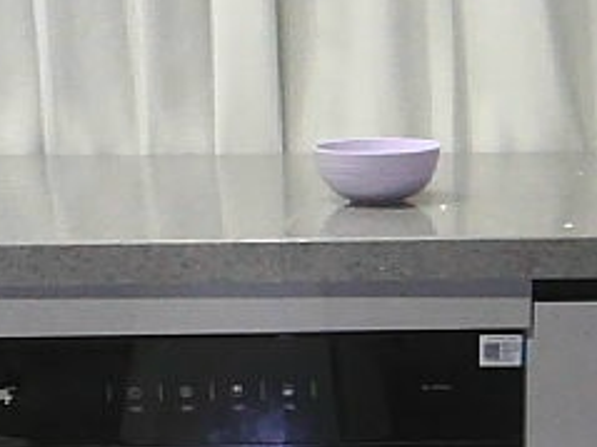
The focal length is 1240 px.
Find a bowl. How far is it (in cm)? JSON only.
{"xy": [380, 166], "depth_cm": 122.2}
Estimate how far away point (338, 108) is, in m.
1.707
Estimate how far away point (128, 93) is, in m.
1.700
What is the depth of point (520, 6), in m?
1.661
